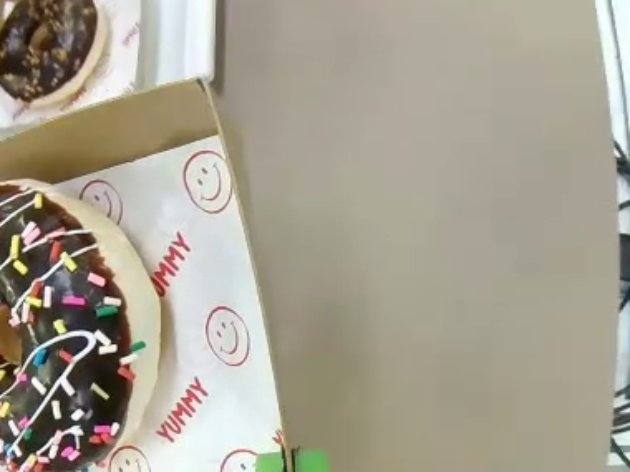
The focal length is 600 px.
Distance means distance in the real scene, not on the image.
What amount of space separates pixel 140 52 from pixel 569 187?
11.40 inches

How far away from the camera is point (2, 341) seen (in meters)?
0.172

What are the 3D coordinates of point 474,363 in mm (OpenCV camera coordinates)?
(98, 76, 350)

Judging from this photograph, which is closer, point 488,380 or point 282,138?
point 488,380

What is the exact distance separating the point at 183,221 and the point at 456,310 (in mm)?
217

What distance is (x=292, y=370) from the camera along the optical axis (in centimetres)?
36.8

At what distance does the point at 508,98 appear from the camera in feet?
1.182

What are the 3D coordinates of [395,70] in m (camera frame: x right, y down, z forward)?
(0.052, -0.106, 0.373)

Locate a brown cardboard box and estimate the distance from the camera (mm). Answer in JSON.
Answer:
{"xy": [184, 449], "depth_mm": 189}

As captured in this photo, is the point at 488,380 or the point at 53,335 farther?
the point at 488,380

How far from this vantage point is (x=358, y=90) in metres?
0.375

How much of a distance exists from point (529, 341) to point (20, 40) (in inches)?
15.90

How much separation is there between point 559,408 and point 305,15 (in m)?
0.300

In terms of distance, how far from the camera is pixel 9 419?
0.548 ft

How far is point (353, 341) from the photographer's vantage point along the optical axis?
14.30 inches

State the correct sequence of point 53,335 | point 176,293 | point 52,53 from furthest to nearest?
point 52,53 > point 176,293 > point 53,335

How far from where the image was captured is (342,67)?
37.9 cm

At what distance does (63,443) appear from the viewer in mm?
165
